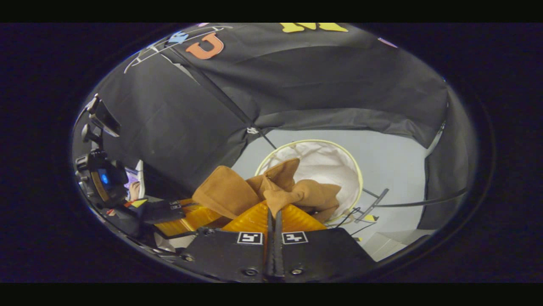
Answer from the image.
> What distance separates the spot at pixel <174, 124> from the camera? In inches, please. Roughly is fine. Format: JSON
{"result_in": 31}
> which of the spot at pixel <183, 211> and the spot at pixel <167, 130> does the camera see from farther away
Format: JSON
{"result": "spot at pixel <167, 130>"}
> From the camera, how far is the spot at pixel <191, 205>? In inches, please. Roughly is fine. Format: JSON
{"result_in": 12}
